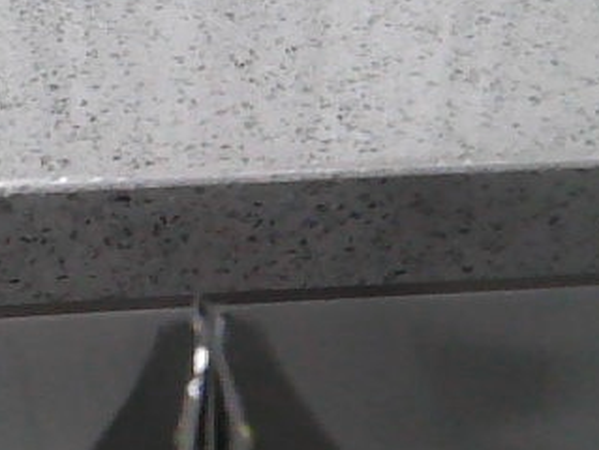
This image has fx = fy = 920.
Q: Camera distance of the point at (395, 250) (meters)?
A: Looks like 0.235 meters.
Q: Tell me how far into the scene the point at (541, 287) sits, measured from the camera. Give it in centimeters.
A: Roughly 25.0 centimeters from the viewpoint.
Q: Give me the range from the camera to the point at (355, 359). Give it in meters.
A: It's about 0.257 meters away.
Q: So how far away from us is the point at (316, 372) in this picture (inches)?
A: The camera is 10.1 inches from the point at (316, 372).
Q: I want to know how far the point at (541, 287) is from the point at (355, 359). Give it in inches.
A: About 2.1 inches.
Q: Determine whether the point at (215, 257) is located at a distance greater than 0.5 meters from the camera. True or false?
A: false
